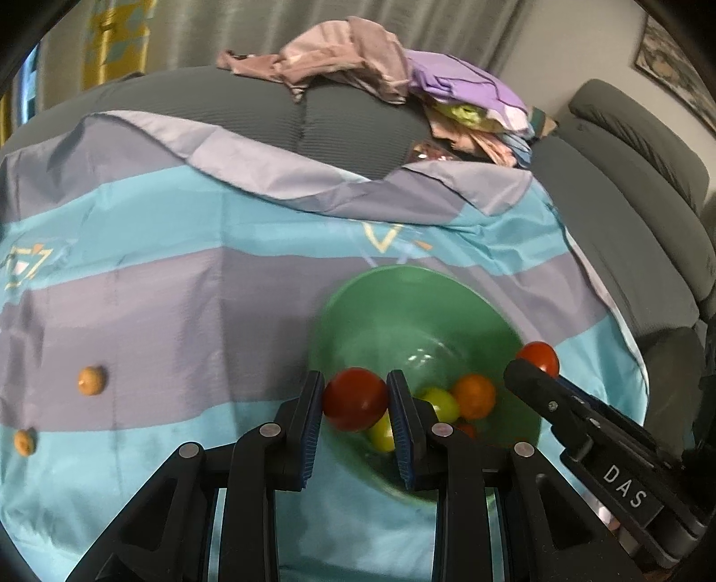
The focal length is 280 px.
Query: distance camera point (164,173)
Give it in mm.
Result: 327 millimeters
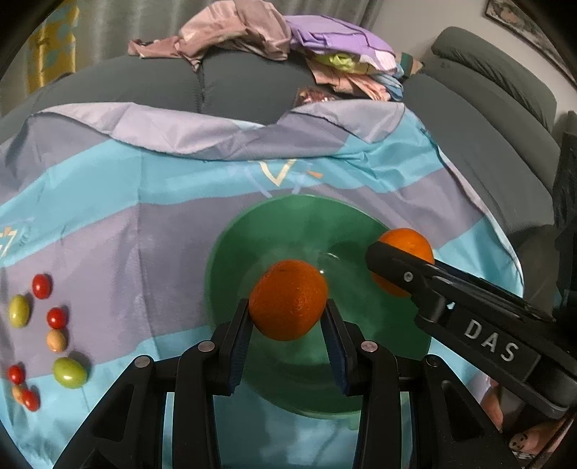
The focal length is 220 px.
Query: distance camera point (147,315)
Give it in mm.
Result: 159 millimeters
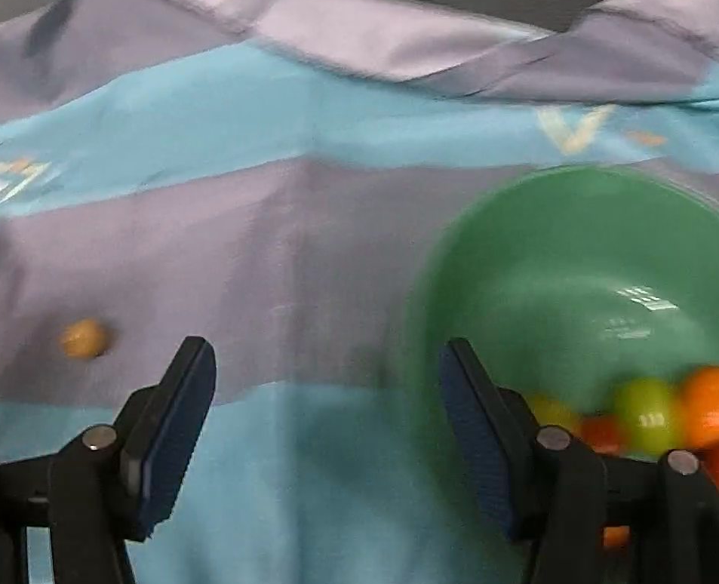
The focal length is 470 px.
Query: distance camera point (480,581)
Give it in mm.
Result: 169 millimeters
